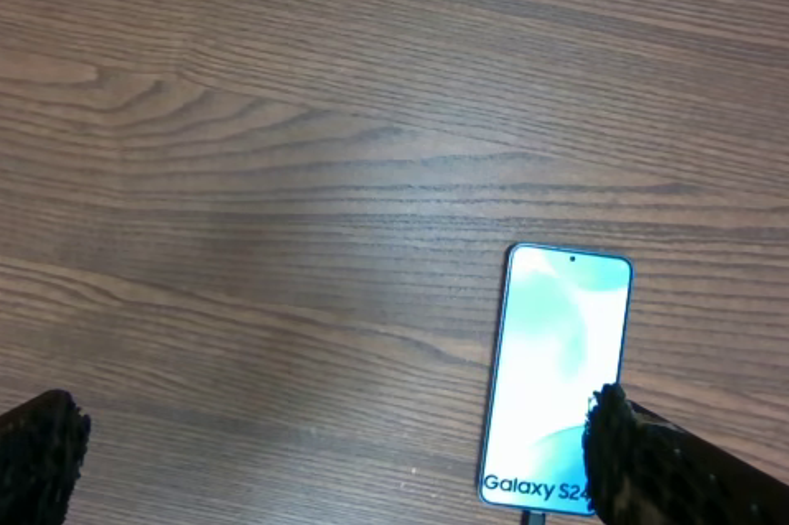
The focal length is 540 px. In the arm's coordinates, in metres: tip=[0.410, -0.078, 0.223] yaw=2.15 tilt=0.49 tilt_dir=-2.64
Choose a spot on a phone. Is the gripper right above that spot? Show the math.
Phone: pixel (565, 297)
Going straight down, the gripper lands at: (324, 299)
Gap right in the image ≈ 0.144 m
Gap up in the image ≈ 0.004 m
Image right, in the arm's axes = (cos(yaw), sin(yaw)) = (cos(2.15), sin(2.15)) = (-0.547, 0.837)
Image up, in the arm's axes = (-sin(yaw), cos(yaw)) = (-0.837, -0.547)
Move = gap right × image right + gap up × image up = 0.144 × (-0.547, 0.837) + 0.004 × (-0.837, -0.547) = (-0.082, 0.118) m
New position = tip + move = (0.410, -0.078) + (-0.082, 0.118) = (0.328, 0.040) m
Distance to move = √((-0.082)² + 0.118²) = 0.144 m
Lined up (within 0.02 m)? 0.144 ≥ 0.02, so no
